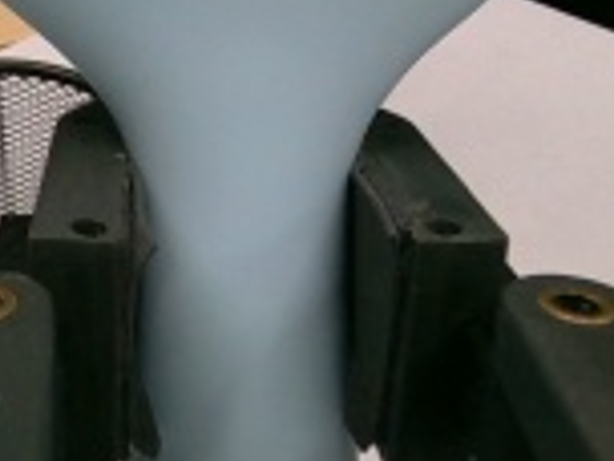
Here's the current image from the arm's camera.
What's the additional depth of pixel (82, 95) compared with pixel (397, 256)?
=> Looks like 0.164 meters.
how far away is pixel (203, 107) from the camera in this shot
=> Somewhere near 0.089 meters.
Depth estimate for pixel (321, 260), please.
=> Estimated at 0.096 meters.
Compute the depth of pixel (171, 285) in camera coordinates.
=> It's 0.094 meters away.
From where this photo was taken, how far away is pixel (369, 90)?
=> I'd estimate 0.095 meters.
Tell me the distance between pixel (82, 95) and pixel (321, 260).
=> 0.172 meters or so.
